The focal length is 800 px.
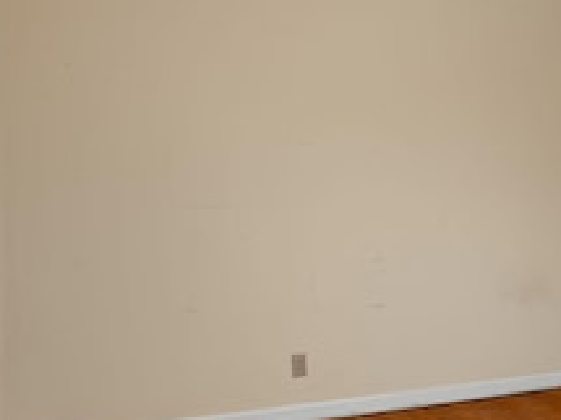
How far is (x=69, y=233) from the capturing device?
400 centimetres

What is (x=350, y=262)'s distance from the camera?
426cm

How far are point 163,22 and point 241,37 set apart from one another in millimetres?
359

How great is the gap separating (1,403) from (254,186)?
55.5 inches

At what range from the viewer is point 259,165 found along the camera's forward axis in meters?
4.15

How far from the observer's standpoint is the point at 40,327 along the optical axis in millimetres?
3984

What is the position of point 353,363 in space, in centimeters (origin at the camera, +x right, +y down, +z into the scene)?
(40, 81, 426)

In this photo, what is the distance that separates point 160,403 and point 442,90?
2131 mm

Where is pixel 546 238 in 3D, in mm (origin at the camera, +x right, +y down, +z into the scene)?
(1543, 171, 4483)

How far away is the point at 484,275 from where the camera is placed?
4415 mm

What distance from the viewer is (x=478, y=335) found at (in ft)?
14.4

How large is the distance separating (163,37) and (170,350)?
148 cm

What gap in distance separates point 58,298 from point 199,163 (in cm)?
86

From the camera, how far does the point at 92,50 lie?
399 cm

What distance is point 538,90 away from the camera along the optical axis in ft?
14.7

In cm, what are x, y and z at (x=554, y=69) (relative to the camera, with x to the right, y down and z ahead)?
(159, -83, 448)

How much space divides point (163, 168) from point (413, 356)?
1609mm

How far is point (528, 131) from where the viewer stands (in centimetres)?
446
